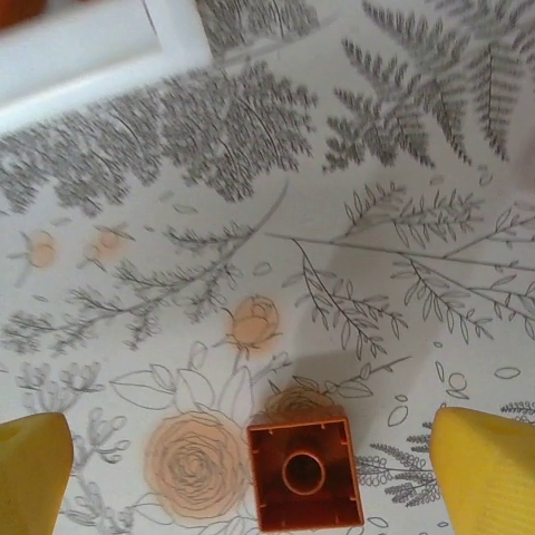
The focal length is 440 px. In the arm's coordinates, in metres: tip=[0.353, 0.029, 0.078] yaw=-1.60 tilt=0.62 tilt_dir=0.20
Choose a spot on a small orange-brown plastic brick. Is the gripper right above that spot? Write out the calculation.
Small orange-brown plastic brick: pixel (304, 473)
Going straight down, the gripper lands at: (279, 394)
Gap right in the picture ≈ 0.010 m
Gap up in the picture ≈ -0.022 m
Picture right, in the arm's axes = (cos(yaw), sin(yaw)) = (cos(-1.60), sin(-1.60)) = (-0.029, -1.000)
Picture up, in the arm's axes = (-sin(yaw), cos(yaw)) = (1.000, -0.029)
Move = gap right × picture right + gap up × picture up = 0.010 × (-0.029, -1.000) + (-0.022) × (1.000, -0.029) = (-0.022, -0.009) m
Goal = tip + move = (0.353, 0.029) + (-0.022, -0.009) = (0.331, 0.020) m
Distance to move = √((-0.022)² + (-0.009)²) = 0.024 m
Lined up (within 0.02 m)? 0.024 ≥ 0.02, so no
